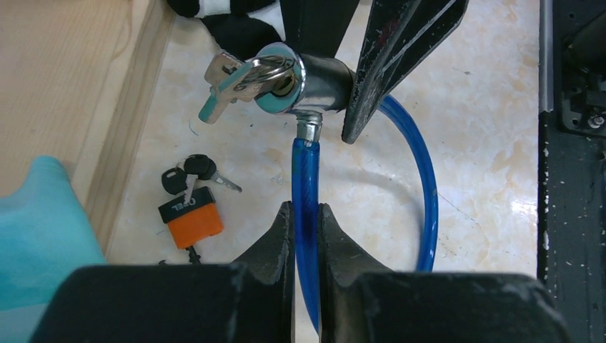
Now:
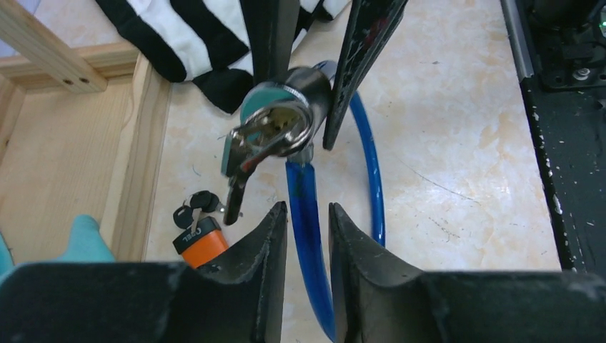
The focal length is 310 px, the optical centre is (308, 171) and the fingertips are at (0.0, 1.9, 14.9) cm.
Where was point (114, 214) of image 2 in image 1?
[93, 165]
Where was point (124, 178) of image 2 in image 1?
[110, 124]
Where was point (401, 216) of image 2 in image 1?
[405, 224]
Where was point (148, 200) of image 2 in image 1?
[130, 151]
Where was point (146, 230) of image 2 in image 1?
[124, 186]
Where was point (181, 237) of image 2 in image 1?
[171, 205]
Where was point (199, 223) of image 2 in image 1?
[194, 192]
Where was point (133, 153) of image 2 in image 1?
[123, 94]
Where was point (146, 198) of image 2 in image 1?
[129, 149]
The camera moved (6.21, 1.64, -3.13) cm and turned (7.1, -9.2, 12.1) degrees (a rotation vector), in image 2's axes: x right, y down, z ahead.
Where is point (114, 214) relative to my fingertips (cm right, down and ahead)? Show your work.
Match in image 1: (93, 165)
Lens distortion: small
With the camera's turn undone = (93, 165) rotated by (-7.1, 9.2, -12.1) degrees = (164, 239)
Disparity in x = 164 - 114 = 50 px
Pixels from centre = 164 - 308 = -144 px
Depth = (focal length · move right - pixels from centre · move ahead) / disparity = (310 · 6.21 - (-144) · (-3.13)) / 50 = (1925.1 - 450.72) / 50 = 1474.38 / 50 = 29.5 cm
Right of the camera ≈ -18.6 cm
Down from the camera ≈ 4.1 cm
From the fingertips = (right, down, depth) - fingertips = (-18.6, 4.1, 29.5) - (0.0, 1.9, 14.9) = (-18.6, 2.2, 14.6) cm
Is that point where the fingertips would close? no
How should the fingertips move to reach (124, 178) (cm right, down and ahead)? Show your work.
Match in image 1: (110, 124)
Lens distortion: small
With the camera's turn undone = (110, 124) rotated by (-7.1, 9.2, -12.1) degrees = (173, 199)
Disparity in x = 173 - 124 = 49 px
Pixels from centre = 173 - 308 = -135 px
Depth = (focal length · move right - pixels from centre · move ahead) / disparity = (310 · 6.21 - (-135) · (-3.13)) / 49 = (1925.1 - 422.55) / 49 = 1502.55 / 49 = 30.7 cm
Right of the camera = (x - centre x) · depth / focal length = (124 - 308) · 30.7 / 310 = -18.2 cm
Down from the camera = (y - centre y) · depth / focal length = (178 - 171) · 30.7 / 310 = 0.7 cm
From the fingertips = (right, down, depth) - fingertips = (-18.2, 0.7, 30.7) - (0.0, 1.9, 14.9) = (-18.2, -1.2, 15.8) cm
Is that point where the fingertips would close? no
